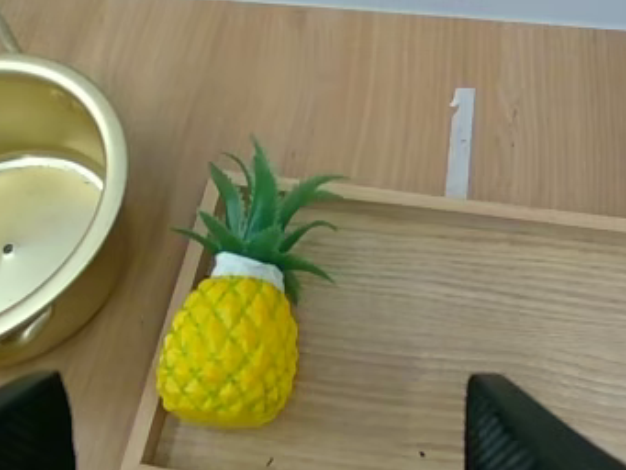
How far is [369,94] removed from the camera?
1.396 feet

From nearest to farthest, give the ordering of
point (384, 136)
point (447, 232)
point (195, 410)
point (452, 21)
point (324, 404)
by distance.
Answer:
point (195, 410) < point (324, 404) < point (447, 232) < point (384, 136) < point (452, 21)

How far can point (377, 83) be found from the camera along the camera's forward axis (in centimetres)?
42.9

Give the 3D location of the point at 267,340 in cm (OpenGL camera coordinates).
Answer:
(-1.8, -4.3, -29.4)

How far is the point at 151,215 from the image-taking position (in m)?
0.399

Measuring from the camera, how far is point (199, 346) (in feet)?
0.950

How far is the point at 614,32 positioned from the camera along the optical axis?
0.432 m

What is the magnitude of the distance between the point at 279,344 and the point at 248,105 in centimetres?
18.2

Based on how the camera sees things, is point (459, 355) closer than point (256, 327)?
No

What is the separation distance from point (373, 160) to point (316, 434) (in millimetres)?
157

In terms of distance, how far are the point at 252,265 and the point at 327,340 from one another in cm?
5.9

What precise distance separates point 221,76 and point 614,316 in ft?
0.875

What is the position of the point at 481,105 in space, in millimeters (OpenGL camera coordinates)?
(100, 77, -414)

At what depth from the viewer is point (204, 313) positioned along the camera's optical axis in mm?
297

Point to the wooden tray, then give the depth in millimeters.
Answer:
(546, 335), 337 millimeters

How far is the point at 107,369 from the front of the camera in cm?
35.9

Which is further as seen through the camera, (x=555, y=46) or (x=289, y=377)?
(x=555, y=46)

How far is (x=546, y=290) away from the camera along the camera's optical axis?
1.139 feet

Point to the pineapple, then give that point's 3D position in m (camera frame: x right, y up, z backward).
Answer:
(228, 338), at (-0.033, -0.041, -0.289)
